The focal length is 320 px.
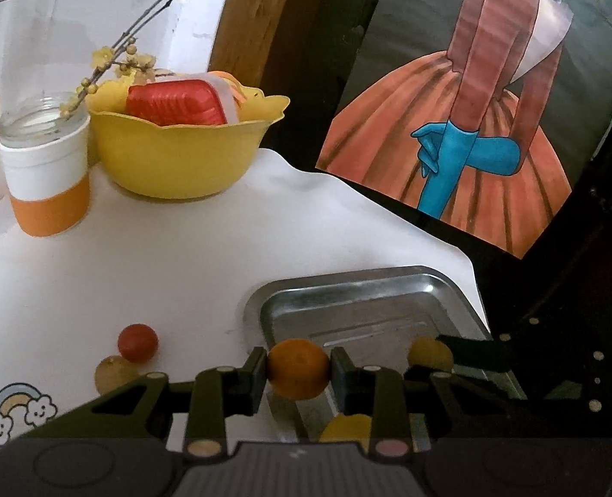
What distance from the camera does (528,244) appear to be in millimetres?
682

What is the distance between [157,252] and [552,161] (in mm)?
775

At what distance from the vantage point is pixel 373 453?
5.3cm

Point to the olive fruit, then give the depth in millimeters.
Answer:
[112,373], 134 millimeters

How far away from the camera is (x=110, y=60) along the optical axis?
0.173m

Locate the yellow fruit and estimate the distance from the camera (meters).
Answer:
[345, 428], 0.136 meters

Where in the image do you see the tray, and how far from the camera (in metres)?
(364,281), 0.259 metres

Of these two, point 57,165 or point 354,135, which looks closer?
point 57,165

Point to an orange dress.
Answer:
[401,112]

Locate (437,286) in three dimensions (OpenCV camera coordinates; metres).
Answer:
(0.125, 0.034, 0.283)

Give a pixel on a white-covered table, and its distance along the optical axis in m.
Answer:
(166, 255), 0.239 m

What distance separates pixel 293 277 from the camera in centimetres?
26.8

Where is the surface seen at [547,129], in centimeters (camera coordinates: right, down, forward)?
(52.0, -27.3, 50.9)

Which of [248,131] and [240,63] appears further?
[240,63]

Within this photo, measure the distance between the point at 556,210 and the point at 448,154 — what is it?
33.8cm

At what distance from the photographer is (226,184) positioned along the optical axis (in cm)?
30.4

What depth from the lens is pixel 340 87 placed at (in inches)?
21.97

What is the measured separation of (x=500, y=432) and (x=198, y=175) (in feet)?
0.892

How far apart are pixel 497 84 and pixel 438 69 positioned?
126 mm

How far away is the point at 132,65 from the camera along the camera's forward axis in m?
0.207

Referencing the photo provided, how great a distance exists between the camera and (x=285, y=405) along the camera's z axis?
165mm
